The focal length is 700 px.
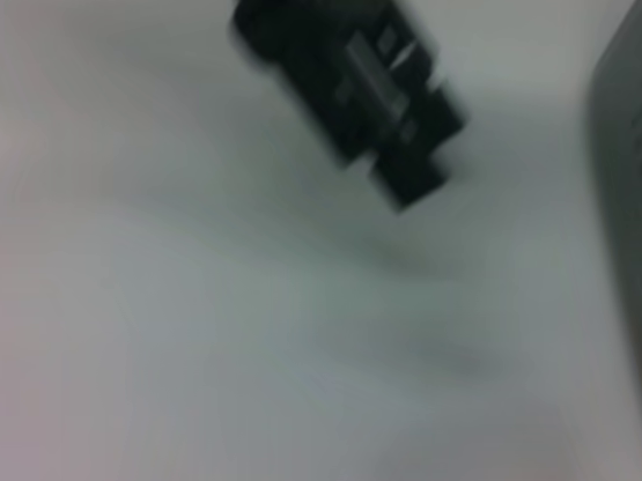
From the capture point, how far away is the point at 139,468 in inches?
9.17

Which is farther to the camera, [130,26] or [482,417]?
[130,26]

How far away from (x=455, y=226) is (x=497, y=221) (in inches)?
0.74

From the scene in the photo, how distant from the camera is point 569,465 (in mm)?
251

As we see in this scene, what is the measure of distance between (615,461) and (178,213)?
7.40 inches

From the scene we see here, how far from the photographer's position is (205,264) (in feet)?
0.88

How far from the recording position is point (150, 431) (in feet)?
0.78

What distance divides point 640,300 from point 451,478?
100mm

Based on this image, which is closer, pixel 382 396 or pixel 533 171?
pixel 382 396

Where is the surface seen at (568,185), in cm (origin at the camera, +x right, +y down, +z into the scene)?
(10.7, -2.4, 30.2)

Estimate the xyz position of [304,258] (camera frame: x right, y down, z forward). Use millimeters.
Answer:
(-6, 7, 274)

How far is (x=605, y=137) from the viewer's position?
0.29 m

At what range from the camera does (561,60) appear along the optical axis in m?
0.33

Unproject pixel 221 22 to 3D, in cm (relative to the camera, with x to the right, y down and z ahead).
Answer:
(-4.4, -9.7, 31.7)

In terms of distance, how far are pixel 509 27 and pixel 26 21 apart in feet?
0.71

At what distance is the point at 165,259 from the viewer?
0.875 feet

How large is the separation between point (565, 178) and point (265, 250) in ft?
0.44

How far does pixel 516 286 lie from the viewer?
27.9cm

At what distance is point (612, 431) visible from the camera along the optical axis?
0.26m

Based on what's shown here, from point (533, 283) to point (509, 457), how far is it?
70mm
